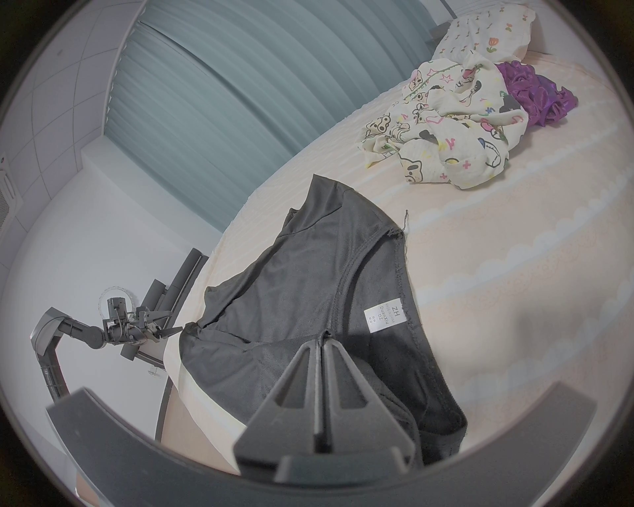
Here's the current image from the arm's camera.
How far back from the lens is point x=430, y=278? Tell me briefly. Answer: 12.8 cm, roughly.
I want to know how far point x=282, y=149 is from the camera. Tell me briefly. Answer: 140.4 cm.
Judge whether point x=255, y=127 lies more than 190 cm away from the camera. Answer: No.
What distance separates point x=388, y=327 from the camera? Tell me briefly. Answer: Estimated at 12.3 cm.
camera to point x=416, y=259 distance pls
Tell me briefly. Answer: Close to 14.5 cm.
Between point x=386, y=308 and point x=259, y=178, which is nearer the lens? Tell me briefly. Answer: Should be point x=386, y=308.
